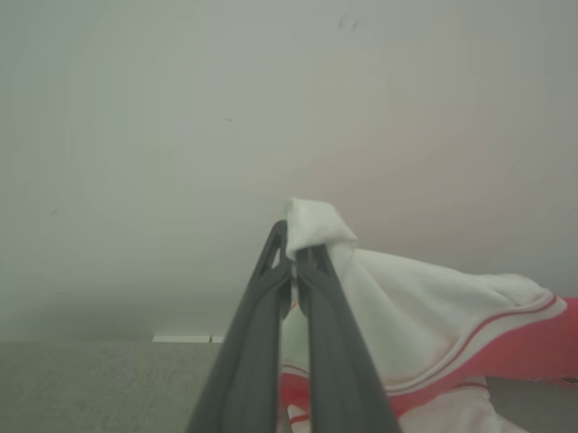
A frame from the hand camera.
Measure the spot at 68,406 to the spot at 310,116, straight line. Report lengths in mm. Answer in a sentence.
The actual distance between the spot at 68,406 and the spot at 310,116 is close to 325 mm.
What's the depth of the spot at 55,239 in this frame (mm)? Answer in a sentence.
The camera sees the spot at 55,239 at a depth of 434 mm.
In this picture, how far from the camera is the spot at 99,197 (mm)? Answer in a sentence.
Looking through the camera, the spot at 99,197 is about 404 mm away.
